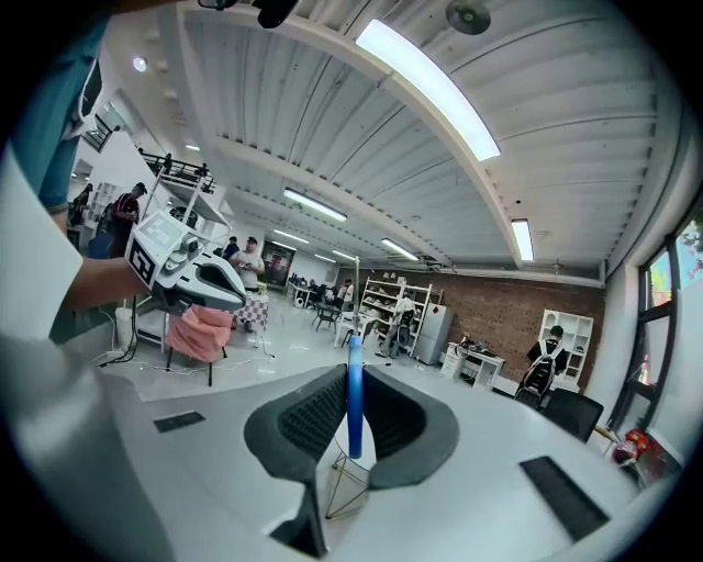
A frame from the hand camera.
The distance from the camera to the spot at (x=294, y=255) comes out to 708 cm.
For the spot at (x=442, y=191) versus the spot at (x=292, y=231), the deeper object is the spot at (x=292, y=231).
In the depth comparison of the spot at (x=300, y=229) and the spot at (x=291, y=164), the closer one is the spot at (x=291, y=164).
